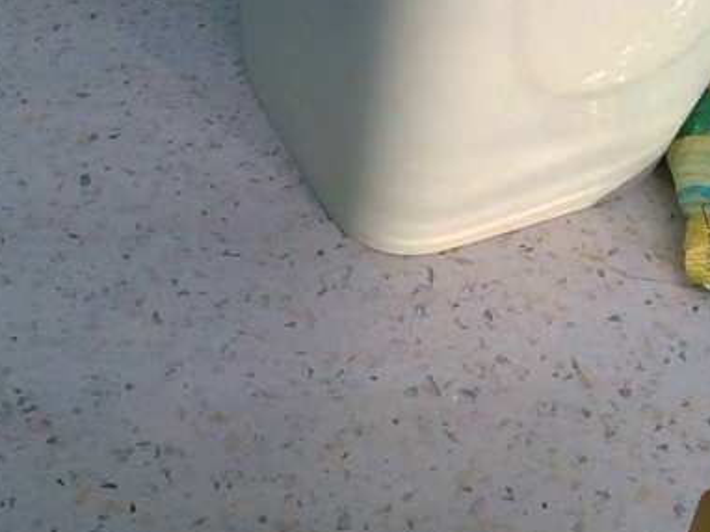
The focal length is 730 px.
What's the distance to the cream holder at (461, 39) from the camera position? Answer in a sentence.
The cream holder at (461, 39) sits about 15.3 cm away.
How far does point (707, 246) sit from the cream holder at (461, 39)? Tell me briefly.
Best guess: 10.7 cm.
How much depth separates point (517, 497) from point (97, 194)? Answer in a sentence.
Point (97, 194) is farther by 4.5 cm.
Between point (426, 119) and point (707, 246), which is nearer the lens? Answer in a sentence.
That would be point (426, 119).
